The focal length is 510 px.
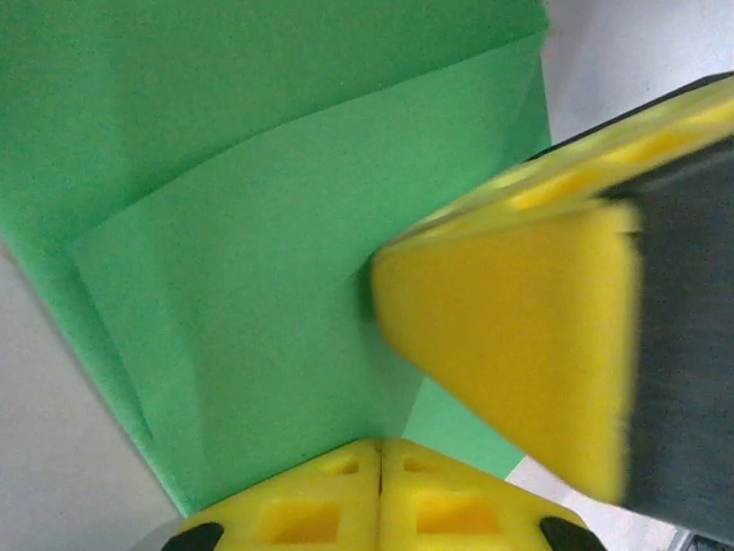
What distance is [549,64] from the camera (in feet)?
0.347

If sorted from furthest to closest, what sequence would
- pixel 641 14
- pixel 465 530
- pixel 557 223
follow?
pixel 641 14
pixel 465 530
pixel 557 223

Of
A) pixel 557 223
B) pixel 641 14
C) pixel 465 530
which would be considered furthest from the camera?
pixel 641 14

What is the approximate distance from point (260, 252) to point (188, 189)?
0.013m

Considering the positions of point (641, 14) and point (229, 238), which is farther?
point (641, 14)

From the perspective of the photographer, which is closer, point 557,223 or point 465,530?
point 557,223

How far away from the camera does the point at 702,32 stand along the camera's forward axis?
15.0 centimetres

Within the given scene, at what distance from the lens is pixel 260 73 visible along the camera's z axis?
0.067 metres

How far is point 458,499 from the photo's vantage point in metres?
0.071

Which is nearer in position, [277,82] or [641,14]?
[277,82]

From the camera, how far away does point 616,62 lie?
0.403ft

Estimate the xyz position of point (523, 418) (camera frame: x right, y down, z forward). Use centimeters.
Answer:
(1.9, 1.7, 6.1)

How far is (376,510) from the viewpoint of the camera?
0.218 feet

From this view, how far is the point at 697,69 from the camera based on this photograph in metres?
0.152

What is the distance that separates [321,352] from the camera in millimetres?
81

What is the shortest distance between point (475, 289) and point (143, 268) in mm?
41

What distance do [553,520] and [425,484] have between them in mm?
18

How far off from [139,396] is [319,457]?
0.032m

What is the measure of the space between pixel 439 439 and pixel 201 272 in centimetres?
6.3

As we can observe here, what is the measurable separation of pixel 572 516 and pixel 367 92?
66 millimetres

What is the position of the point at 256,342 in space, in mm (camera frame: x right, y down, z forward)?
(-16, 10, 74)

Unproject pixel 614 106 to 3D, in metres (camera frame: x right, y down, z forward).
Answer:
(0.062, -0.042, 0.126)

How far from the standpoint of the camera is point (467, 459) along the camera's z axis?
0.369ft
